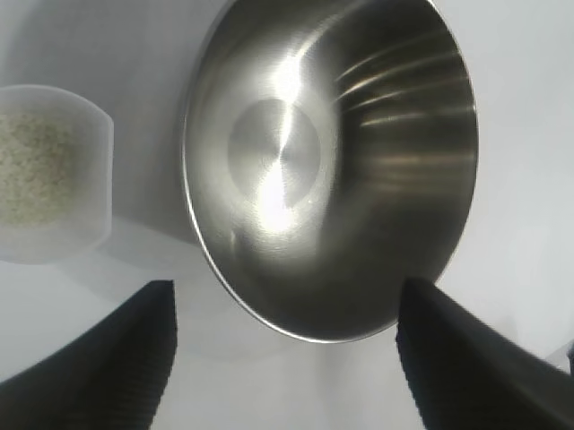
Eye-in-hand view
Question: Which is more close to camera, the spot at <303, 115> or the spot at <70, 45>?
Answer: the spot at <70, 45>

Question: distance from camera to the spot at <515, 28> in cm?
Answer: approximately 43.8 cm

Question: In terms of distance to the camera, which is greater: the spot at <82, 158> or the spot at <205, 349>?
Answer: the spot at <205, 349>

